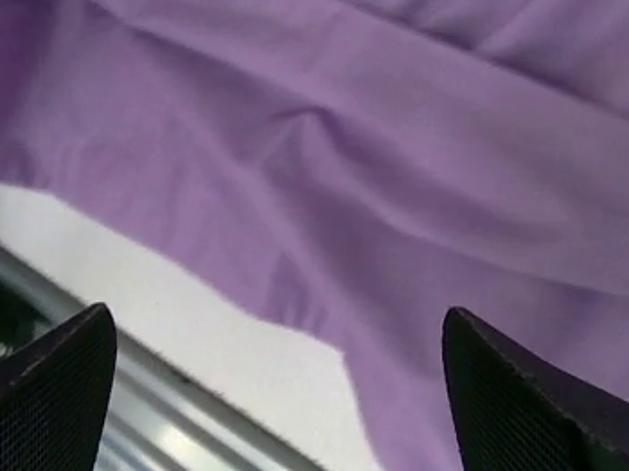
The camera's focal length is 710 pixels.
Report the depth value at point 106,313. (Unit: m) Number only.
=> 0.139
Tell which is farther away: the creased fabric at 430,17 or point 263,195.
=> point 263,195
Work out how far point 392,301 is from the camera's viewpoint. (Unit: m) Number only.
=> 0.293
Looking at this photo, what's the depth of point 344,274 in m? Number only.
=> 0.305
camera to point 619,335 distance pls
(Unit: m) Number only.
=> 0.246
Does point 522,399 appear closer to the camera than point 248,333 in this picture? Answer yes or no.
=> Yes
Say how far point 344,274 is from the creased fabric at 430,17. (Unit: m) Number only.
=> 0.111
